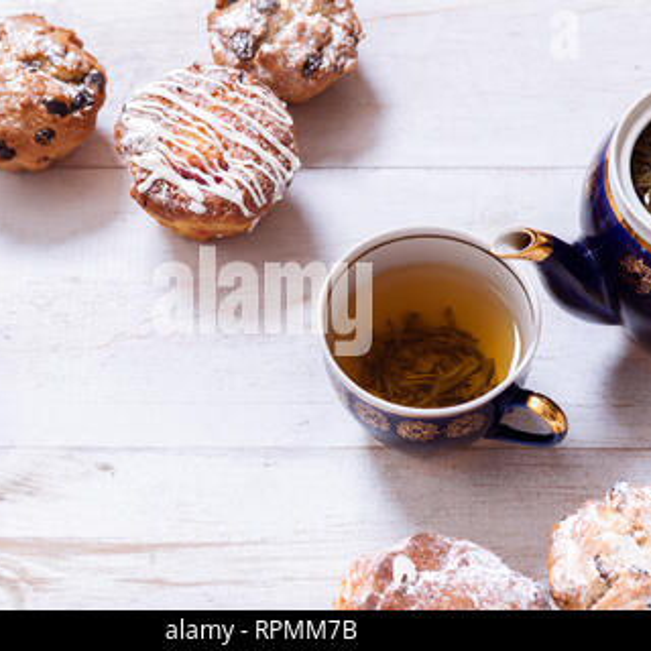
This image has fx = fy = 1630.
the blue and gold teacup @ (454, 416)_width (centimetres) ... 9
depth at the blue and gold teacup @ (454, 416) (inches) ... 25
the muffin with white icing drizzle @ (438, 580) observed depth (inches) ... 25
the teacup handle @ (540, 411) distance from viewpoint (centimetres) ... 65
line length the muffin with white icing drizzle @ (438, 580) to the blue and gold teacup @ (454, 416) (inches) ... 3
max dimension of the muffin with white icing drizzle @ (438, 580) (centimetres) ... 8
